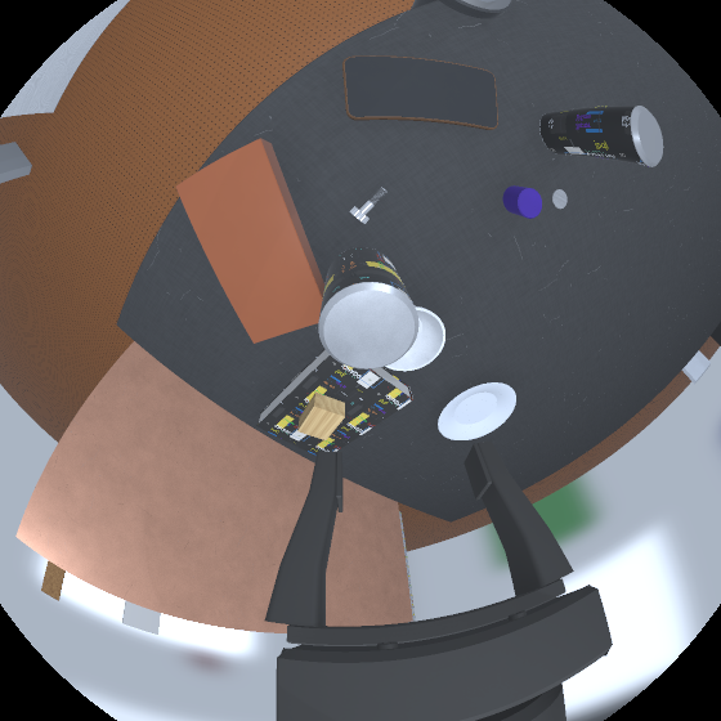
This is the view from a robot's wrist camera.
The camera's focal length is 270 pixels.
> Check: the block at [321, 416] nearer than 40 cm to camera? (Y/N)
Y
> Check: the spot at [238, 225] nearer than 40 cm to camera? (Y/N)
Y
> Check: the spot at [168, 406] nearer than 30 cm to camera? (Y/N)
N
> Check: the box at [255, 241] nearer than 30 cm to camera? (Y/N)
Y
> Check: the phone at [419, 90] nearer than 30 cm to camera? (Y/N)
Y
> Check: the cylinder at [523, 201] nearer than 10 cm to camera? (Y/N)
N
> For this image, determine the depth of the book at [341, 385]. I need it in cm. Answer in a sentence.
The book at [341, 385] lies at roughly 33.6 cm from the camera.
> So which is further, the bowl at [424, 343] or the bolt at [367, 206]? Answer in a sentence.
Of the bowl at [424, 343] and the bolt at [367, 206], the more distant from the viewpoint is the bowl.
